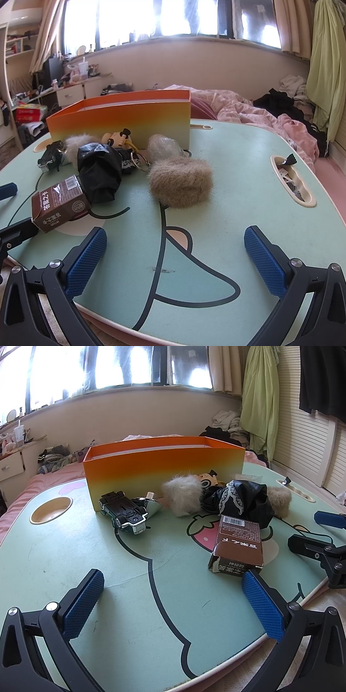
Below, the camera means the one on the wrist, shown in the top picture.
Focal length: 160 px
Operator: Has the cartoon figure keychain at pixel 119,138 got more than 150 mm of space between it and the camera? Format: JSON
Robot: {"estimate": true}
Operator: Has the point at 82,231 got more than 200 mm of space between it and the camera? Format: JSON
Robot: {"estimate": false}
Operator: Has the point at 117,302 got more than 29 mm of space between it and the camera? Format: JSON
Robot: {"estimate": true}
Operator: Has the point at 165,127 got more than 86 mm of space between it and the camera? Format: JSON
Robot: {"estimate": true}
Operator: Has the point at 227,304 got more than 40 mm of space between it and the camera? Format: JSON
Robot: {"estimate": true}
Operator: Has the point at 194,198 got more than 70 mm of space between it and the camera? Format: JSON
Robot: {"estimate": true}
Operator: How much is the distance from the cartoon figure keychain at pixel 119,138 to the point at 165,127 in millimeters? Format: JSON
Robot: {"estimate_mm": 59}
Operator: What's the camera's distance to the point at 90,225 in millimeters? Format: JSON
Robot: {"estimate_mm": 122}
